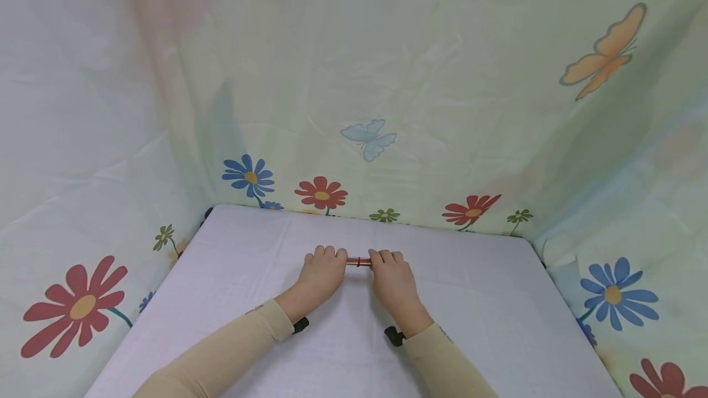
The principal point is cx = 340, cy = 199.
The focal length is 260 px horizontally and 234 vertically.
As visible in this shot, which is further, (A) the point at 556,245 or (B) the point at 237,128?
(A) the point at 556,245

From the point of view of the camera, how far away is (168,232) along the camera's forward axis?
0.637 metres

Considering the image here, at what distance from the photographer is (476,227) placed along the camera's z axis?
848 millimetres

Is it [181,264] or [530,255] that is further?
[530,255]

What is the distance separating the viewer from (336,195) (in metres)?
0.752

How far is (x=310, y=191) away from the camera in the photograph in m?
0.750

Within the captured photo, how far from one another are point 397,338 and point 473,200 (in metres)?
0.420

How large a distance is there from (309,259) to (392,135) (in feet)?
1.167

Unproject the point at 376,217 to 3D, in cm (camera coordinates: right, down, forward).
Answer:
(11.6, 6.2, 83.6)

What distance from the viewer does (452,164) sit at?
0.609 m

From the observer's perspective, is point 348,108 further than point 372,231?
No

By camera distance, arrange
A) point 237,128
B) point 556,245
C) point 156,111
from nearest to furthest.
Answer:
point 156,111, point 237,128, point 556,245

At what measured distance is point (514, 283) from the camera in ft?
2.322

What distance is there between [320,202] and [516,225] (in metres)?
0.620

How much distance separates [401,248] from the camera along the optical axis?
761 millimetres

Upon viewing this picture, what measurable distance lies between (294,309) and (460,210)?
0.519m

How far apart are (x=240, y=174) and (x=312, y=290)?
1.417ft

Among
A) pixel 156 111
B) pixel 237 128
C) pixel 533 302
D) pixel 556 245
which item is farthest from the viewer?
pixel 556 245

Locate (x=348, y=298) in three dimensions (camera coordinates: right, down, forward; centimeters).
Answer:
(2.1, 26.7, 64.3)

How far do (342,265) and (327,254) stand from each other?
0.143ft

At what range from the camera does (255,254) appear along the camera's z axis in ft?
2.343

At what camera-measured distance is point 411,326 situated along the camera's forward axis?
48.2 cm

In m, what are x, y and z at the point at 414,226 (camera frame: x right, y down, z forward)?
(0.242, 0.094, 0.848)
